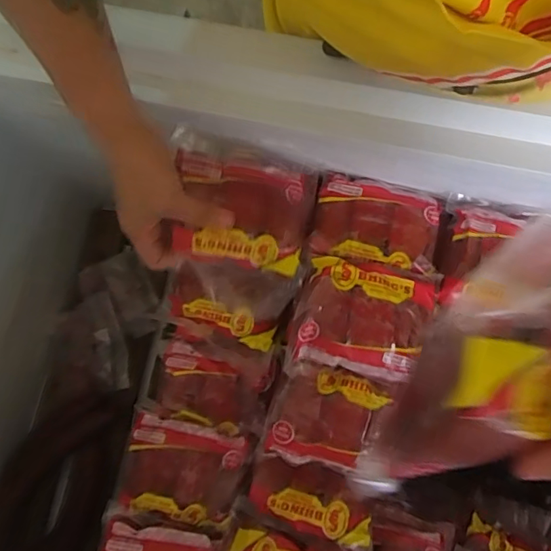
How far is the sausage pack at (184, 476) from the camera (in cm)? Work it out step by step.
Opposite edges: (123, 456), (240, 487)
Physical size ~ 12.2 cm
Apparent size = sqrt((240 - 123)**2 + (487 - 456)**2) = 121 px
Focal length ~ 500 px
Distance from the camera = focal length * physical size / apparent size = 500 * 12.2 / 121 = 50.4 cm
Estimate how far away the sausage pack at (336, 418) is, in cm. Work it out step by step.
Opposite edges: (274, 397), (374, 429)
Physical size ~ 9.7 cm
Apparent size = sqrt((374 - 274)**2 + (429 - 397)**2) = 105 px
Distance from the camera = focal length * physical size / apparent size = 500 * 9.7 / 105 = 46.2 cm
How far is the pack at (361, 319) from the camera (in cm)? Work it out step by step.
Opposite edges: (294, 305), (425, 332)
Physical size ~ 12.1 cm
Apparent size = sqrt((425 - 294)**2 + (332 - 305)**2) = 134 px
Distance from the camera = focal length * physical size / apparent size = 500 * 12.1 / 134 = 45.1 cm
